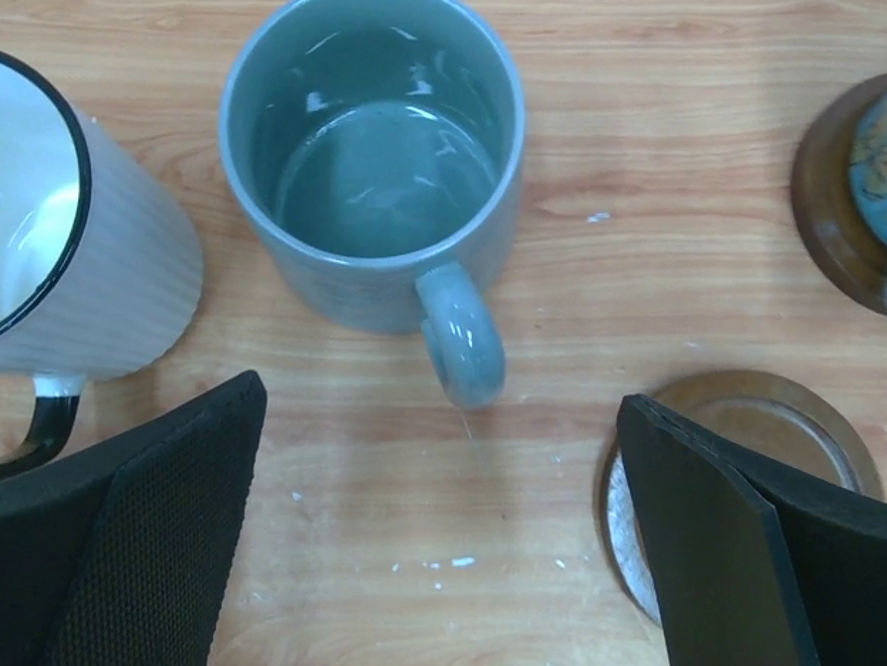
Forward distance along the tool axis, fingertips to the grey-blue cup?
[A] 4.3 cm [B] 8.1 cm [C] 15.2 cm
C
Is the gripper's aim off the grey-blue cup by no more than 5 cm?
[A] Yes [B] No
A
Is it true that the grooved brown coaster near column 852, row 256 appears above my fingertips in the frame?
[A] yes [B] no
A
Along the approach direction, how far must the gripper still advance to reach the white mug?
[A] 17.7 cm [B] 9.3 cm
B
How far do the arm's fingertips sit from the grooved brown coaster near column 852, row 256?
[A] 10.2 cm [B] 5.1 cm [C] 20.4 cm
C
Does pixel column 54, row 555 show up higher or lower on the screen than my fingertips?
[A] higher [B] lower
B
